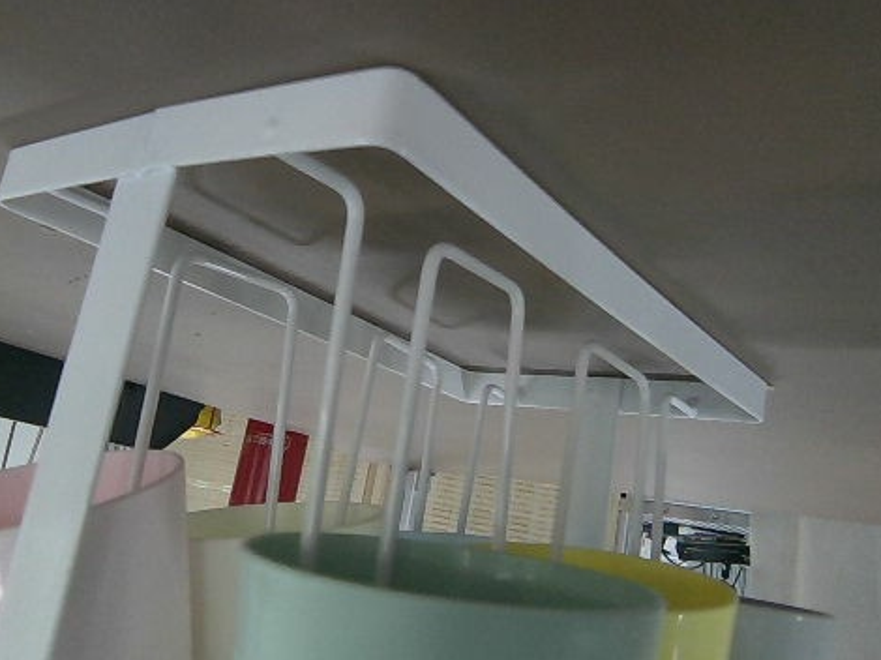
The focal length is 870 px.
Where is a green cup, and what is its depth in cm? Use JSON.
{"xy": [486, 651], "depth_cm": 12.4}
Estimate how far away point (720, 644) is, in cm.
20.0
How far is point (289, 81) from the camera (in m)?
0.161
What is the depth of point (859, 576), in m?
1.185
